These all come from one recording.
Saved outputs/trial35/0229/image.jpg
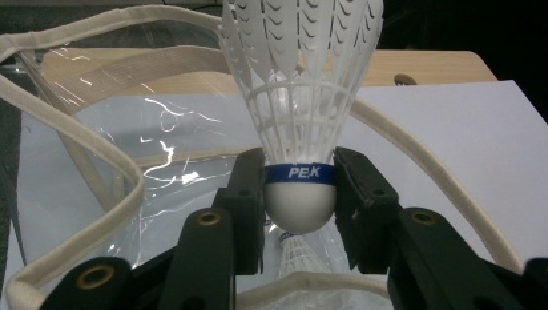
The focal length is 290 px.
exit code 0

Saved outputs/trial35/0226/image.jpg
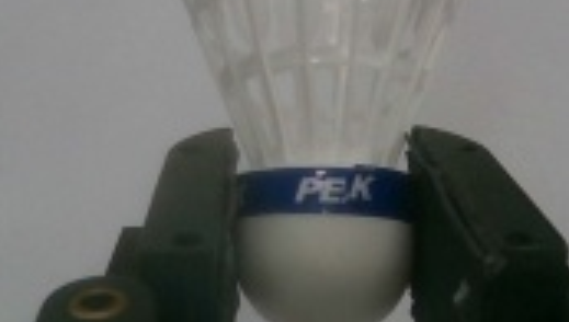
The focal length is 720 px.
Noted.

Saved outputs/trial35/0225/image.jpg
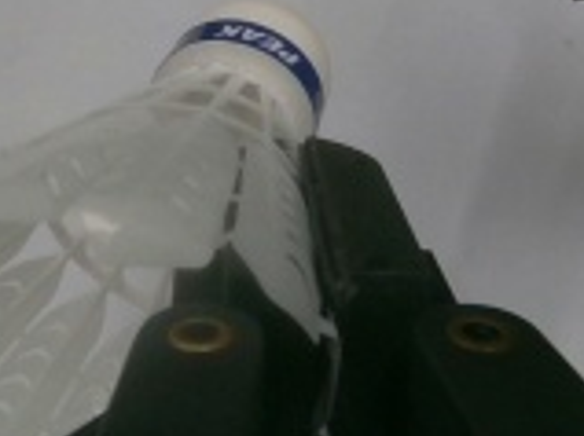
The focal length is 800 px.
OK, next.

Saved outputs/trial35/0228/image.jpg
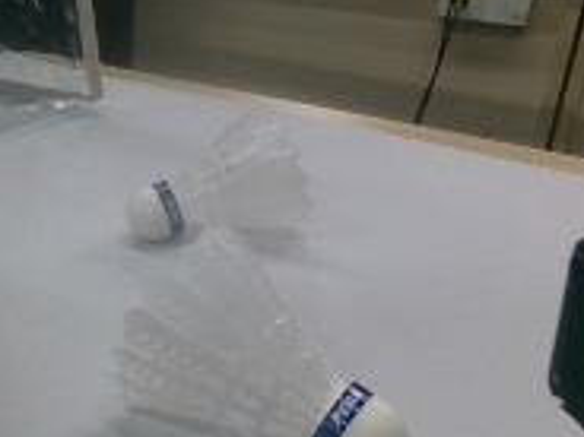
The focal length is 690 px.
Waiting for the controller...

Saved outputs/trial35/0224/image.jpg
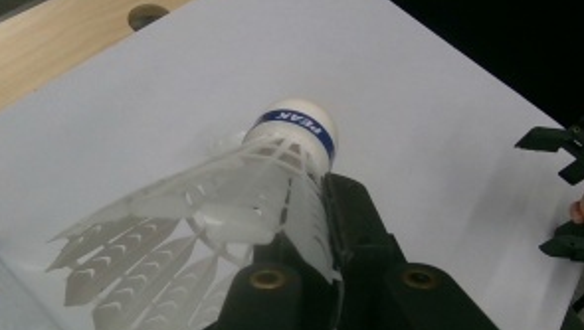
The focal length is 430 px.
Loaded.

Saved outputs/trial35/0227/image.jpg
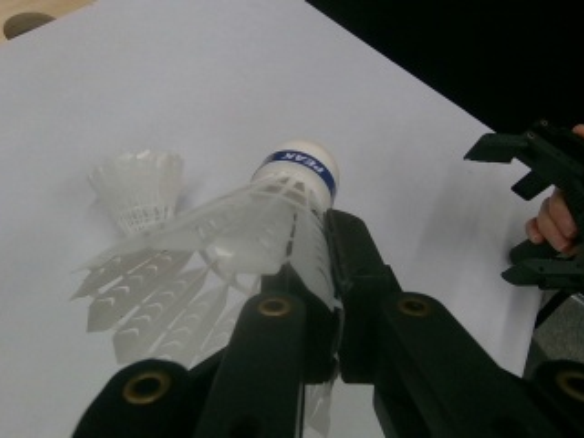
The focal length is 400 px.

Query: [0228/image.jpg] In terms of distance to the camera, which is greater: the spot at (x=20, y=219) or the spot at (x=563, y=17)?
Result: spot at (x=563, y=17)
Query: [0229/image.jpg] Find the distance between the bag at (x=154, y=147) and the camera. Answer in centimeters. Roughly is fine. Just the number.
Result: 32
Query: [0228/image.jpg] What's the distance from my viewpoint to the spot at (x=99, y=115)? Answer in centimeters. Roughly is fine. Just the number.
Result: 48
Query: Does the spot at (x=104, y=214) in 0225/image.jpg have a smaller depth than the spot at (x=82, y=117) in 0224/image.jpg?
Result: yep
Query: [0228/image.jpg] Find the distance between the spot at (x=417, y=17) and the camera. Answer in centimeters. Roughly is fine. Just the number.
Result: 134
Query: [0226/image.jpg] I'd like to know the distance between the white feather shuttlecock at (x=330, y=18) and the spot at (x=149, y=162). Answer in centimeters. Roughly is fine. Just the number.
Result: 17
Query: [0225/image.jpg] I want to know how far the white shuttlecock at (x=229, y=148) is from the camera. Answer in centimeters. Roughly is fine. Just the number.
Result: 10
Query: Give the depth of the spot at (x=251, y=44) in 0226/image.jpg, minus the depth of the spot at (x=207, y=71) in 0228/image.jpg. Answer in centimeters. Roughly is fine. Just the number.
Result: -149
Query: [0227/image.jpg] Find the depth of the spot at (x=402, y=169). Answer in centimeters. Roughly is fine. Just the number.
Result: 39
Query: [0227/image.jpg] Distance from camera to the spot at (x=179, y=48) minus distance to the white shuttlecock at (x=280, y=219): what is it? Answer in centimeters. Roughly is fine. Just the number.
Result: 26
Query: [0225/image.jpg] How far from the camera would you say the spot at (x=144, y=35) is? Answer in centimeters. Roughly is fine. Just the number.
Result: 27
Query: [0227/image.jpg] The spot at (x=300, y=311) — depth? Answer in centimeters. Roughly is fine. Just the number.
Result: 7
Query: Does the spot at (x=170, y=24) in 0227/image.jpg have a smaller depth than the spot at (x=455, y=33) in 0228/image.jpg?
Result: yep
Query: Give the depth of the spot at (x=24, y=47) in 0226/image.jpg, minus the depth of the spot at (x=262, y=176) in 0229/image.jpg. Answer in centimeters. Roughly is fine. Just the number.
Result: 16
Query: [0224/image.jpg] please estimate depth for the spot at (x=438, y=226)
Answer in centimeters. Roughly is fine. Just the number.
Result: 42
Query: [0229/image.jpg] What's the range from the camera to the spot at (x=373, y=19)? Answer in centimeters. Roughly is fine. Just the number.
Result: 9
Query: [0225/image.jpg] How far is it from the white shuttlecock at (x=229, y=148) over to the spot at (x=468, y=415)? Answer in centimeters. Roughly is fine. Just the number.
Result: 5
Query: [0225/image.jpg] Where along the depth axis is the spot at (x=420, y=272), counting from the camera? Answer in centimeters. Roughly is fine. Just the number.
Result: 8
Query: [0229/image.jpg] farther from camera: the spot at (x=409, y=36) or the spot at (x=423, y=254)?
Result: spot at (x=409, y=36)
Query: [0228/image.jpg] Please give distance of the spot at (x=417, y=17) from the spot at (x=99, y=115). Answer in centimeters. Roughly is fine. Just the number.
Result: 98
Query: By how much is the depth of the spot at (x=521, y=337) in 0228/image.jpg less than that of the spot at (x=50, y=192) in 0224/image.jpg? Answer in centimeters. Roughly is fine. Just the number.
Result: 6
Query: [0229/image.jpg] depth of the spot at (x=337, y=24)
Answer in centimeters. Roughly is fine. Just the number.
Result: 9
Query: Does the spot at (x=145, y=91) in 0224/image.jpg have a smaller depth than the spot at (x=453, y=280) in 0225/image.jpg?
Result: nope
